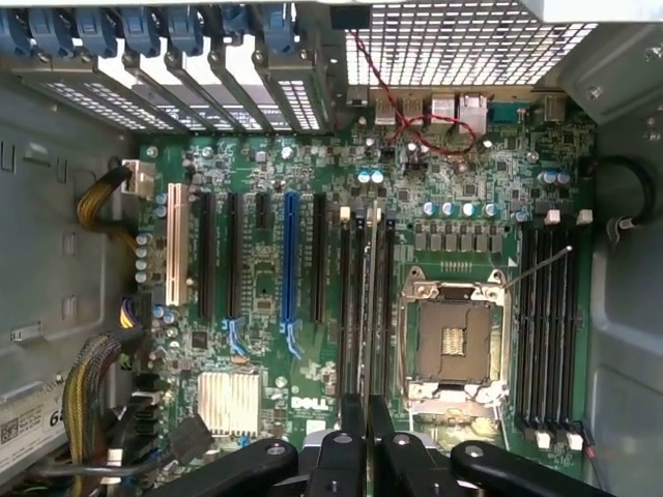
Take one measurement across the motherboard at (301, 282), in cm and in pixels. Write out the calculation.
Actual size ≈ 31.7 cm
Opposite edges: (135, 278), (587, 290)
Size in pixels = √((587 - 135)² + (290 - 278)²) = 452 px
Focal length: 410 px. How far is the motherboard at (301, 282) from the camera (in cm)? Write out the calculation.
Depth = focal length × actual size / size in pixels = 410 × 31.7 / 452 = 28.8 cm
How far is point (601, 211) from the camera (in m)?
0.269
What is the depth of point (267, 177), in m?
0.295
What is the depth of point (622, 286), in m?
0.251
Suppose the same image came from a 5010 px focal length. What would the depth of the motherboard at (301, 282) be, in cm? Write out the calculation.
Depth = focal length × actual size / size in pixels = 5010 × 31.7 / 452 = 351.4 cm
